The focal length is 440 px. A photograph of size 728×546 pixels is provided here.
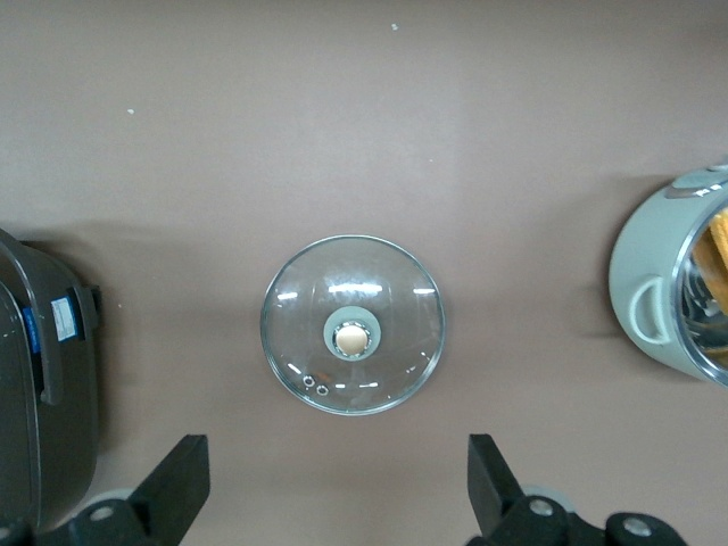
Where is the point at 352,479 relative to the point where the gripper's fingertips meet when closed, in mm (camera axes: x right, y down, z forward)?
(-11, 214, 438)

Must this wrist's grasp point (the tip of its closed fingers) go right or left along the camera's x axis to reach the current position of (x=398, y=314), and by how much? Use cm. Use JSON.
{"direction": "right", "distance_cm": 5.1}

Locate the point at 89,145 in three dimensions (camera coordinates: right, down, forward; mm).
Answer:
(-346, -166, 543)

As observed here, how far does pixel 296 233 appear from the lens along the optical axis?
1.837 ft

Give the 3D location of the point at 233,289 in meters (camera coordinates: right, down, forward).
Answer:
(-0.172, 0.014, 0.568)

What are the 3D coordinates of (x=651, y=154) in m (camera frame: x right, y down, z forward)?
(0.358, -0.157, 0.551)

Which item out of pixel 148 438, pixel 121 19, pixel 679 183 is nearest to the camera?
pixel 679 183

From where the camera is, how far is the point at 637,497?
609 mm

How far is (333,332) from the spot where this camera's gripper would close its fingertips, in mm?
377

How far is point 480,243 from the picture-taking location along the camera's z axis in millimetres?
564

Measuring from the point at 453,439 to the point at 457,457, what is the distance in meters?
0.027

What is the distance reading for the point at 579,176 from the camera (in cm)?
55.4

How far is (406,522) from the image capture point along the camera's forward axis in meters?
0.610

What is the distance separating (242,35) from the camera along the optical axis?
1.735ft

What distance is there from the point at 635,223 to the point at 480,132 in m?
0.212

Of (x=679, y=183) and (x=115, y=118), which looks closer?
(x=679, y=183)

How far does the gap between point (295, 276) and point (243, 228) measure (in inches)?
3.51

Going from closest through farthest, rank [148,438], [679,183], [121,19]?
[679,183] → [121,19] → [148,438]

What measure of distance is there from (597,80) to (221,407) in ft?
2.093

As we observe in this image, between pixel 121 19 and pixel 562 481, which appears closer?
pixel 121 19

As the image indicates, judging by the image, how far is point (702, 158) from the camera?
21.76 inches

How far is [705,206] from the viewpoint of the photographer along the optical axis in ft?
1.422

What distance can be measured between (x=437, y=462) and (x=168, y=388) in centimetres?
37.5

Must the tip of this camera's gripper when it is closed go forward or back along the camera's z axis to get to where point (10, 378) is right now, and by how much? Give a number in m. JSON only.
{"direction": "forward", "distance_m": 0.254}

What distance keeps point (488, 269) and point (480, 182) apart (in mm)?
110

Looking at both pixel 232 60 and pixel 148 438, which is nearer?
pixel 232 60

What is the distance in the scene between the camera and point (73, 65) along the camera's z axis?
0.531 metres
